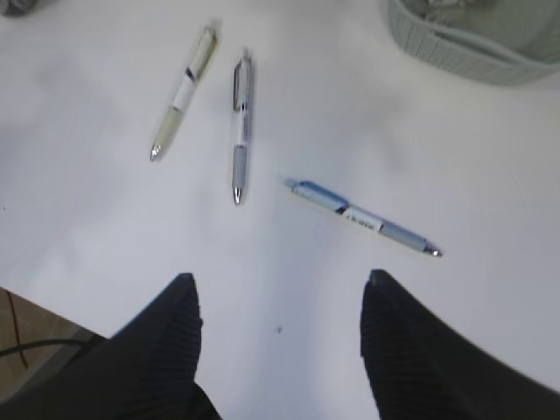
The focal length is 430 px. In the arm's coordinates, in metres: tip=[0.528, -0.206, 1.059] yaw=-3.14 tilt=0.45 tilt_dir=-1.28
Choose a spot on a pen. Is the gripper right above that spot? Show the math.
Pen: pixel (308, 190)
Going straight down, the gripper lands at: (311, 221)
Gap right in the picture ≈ -0.002 m
Gap up in the picture ≈ 0.028 m
Picture right, in the arm's axes = (cos(yaw), sin(yaw)) = (cos(-3.14), sin(-3.14)) = (-1.000, -0.002)
Picture up, in the arm's axes = (-sin(yaw), cos(yaw)) = (0.002, -1.000)
Move = gap right × picture right + gap up × picture up = -0.002 × (-1.000, -0.002) + 0.028 × (0.002, -1.000) = (0.002, -0.028) m
New position = tip + move = (0.528, -0.206) + (0.002, -0.028) = (0.530, -0.234) m
Distance to move = √(0.002² + (-0.028)²) = 0.028 m
Lined up (within 0.02 m)? 0.028 ≥ 0.02, so no
